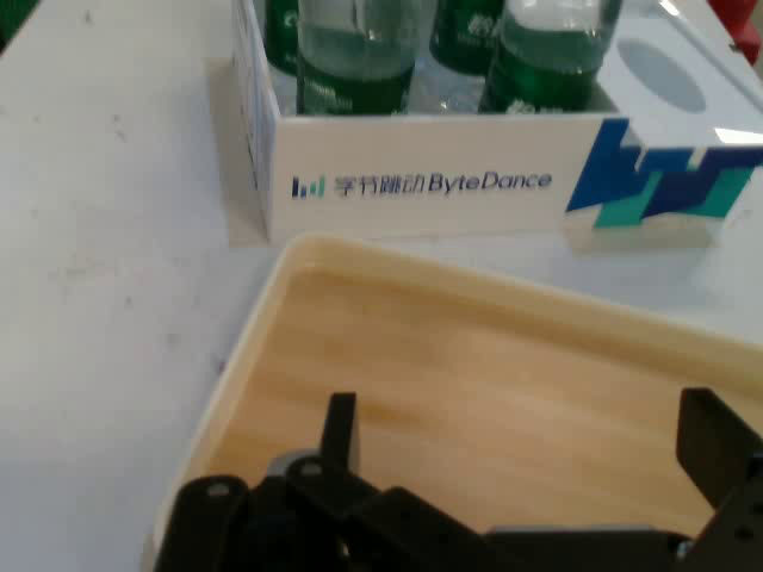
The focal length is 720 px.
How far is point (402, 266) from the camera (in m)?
0.396
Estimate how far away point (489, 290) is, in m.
0.394
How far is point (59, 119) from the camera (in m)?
0.460
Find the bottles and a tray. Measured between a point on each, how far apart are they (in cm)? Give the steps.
Bottles: at (357, 54), depth ≈ 34.1 cm
Tray: at (501, 381), depth ≈ 35.7 cm
Difference in the image plane ≈ 17.2 cm
Depth difference = 35.7 - 34.1 = 1.6 cm
Straight-line distance = √(difference in the image plane² + depth difference²) = √(17.2² + 1.6²) = 17.3 cm
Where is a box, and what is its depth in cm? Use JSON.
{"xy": [417, 178], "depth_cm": 39.5}
